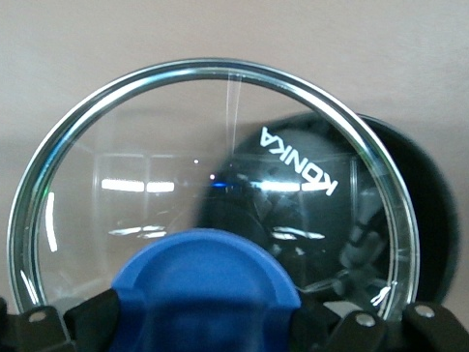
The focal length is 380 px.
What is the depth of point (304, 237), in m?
0.231
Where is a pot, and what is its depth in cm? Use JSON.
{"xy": [428, 209], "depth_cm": 29.0}
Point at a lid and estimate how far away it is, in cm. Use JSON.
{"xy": [156, 168], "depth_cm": 28.4}
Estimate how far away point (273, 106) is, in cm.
28.8
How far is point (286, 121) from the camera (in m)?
0.284
